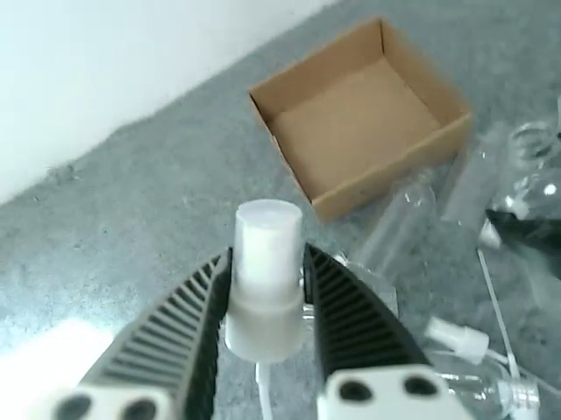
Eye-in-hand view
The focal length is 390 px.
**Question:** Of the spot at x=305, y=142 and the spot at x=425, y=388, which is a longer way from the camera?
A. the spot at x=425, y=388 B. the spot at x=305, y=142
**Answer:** B

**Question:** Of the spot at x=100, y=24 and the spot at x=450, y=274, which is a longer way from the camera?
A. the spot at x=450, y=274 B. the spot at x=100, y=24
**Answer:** B

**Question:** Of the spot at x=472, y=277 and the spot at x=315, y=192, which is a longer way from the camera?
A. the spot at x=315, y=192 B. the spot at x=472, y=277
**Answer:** A

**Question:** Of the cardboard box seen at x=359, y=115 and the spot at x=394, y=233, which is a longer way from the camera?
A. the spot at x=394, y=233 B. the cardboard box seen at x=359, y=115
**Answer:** B

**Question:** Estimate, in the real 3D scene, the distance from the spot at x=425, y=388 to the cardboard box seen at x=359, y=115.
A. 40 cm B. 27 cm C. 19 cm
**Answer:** A

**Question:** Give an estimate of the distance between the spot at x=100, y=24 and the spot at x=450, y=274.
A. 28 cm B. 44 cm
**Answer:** B

